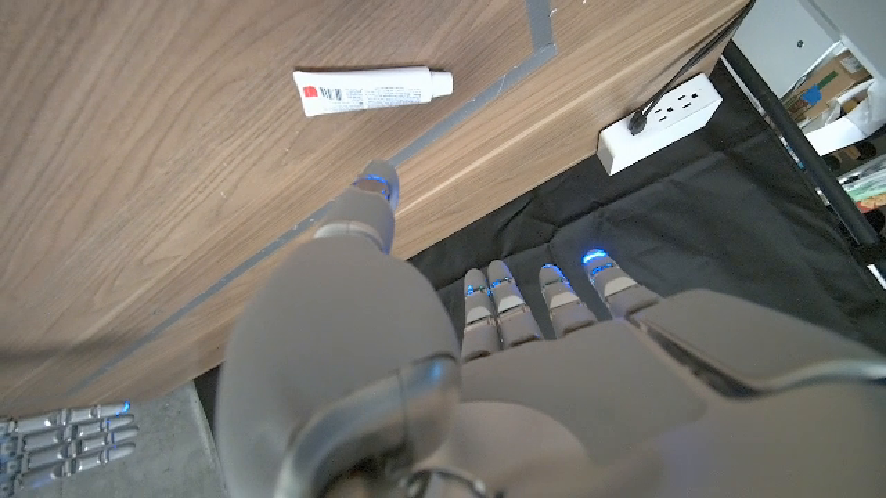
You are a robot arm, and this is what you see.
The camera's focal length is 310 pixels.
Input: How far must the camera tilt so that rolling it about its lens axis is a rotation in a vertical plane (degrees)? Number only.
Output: 19
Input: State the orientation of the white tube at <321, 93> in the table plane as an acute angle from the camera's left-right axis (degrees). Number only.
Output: 4
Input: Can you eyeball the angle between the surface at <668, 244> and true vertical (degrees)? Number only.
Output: 3
